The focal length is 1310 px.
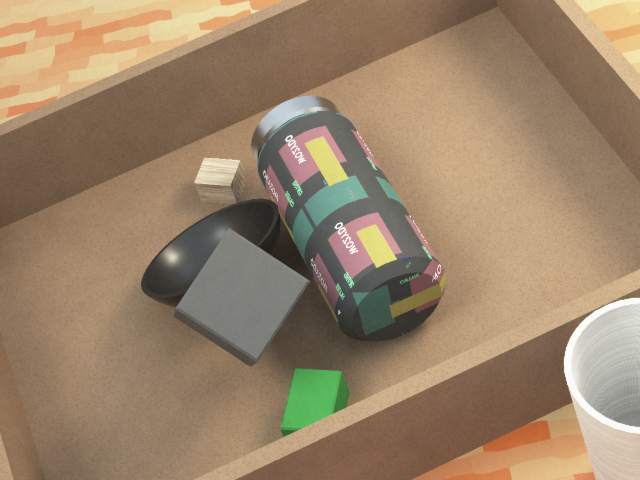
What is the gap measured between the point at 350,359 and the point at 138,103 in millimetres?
219

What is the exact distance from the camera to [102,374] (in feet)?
2.504

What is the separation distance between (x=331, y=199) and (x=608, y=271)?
0.161 metres

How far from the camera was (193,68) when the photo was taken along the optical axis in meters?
0.820

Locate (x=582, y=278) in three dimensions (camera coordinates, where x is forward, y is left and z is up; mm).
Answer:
(737, -147, -22)

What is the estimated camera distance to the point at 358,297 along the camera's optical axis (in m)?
0.693

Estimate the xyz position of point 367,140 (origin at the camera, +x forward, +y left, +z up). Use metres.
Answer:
(0.834, -0.030, 0.063)

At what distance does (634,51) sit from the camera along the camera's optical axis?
838 millimetres

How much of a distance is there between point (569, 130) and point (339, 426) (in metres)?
0.277

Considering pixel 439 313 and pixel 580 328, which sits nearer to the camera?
pixel 580 328

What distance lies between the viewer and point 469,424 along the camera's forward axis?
26.32 inches

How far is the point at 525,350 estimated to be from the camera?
64.0cm

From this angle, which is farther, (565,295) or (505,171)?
(505,171)

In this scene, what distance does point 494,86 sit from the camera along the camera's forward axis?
840 mm

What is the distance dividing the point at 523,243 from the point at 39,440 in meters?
0.299

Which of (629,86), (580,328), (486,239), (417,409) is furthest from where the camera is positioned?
(486,239)

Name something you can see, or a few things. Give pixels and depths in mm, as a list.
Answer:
- jar [346, 220]: 713 mm

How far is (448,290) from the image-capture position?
29.54 inches
